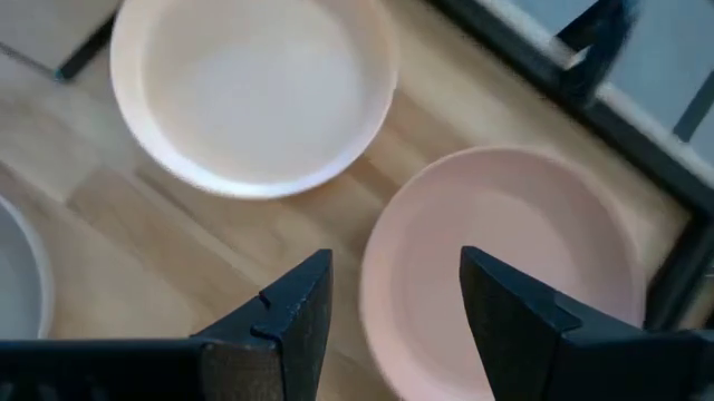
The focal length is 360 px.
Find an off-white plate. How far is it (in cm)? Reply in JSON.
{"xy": [253, 81], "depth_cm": 26.0}
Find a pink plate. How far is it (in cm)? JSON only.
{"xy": [497, 199], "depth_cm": 27.2}
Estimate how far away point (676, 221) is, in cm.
28.5
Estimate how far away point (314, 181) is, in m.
0.249
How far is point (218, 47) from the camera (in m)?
0.259
